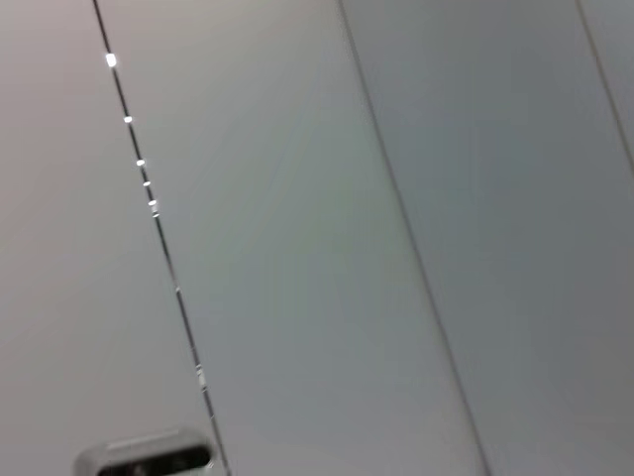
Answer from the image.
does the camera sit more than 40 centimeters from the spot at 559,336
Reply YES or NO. YES
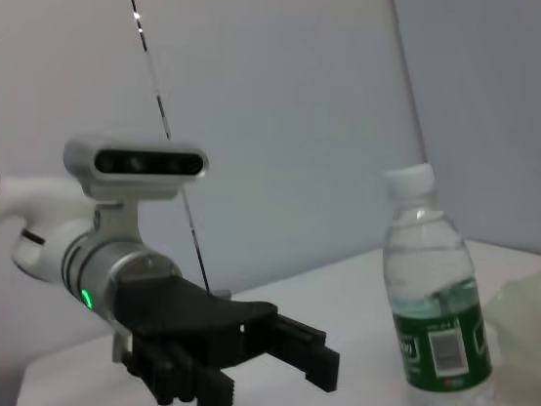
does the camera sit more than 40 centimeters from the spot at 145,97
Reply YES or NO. YES
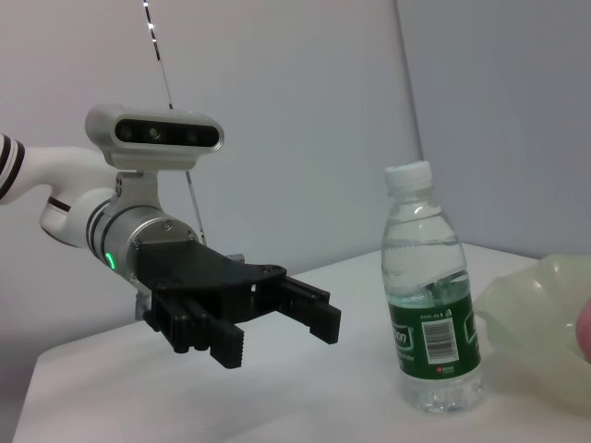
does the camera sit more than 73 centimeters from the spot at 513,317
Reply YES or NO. NO
